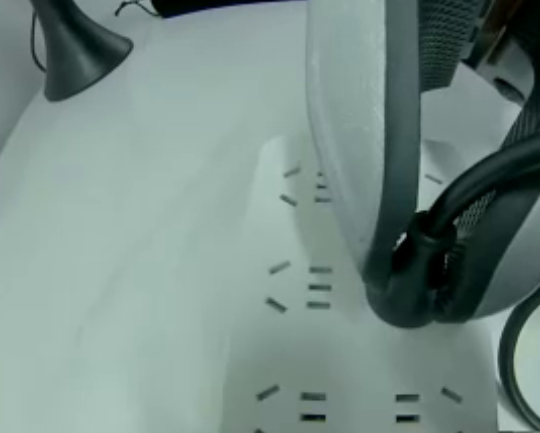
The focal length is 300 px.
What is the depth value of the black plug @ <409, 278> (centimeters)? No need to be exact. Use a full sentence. The camera sees the black plug @ <409, 278> at a depth of 7 cm.
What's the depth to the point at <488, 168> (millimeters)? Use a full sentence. The camera is separated from the point at <488, 168> by 62 mm.
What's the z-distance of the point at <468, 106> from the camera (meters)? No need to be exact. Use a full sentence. The point at <468, 106> has a depth from the camera of 0.19 m.
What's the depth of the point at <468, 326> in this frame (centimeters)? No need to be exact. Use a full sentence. Along the camera's viewing axis, the point at <468, 326> is 8 cm out.
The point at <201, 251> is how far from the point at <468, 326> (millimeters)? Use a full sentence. The distance separating the point at <468, 326> and the point at <201, 251> is roughly 122 mm.
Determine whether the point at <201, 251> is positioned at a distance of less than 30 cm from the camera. yes
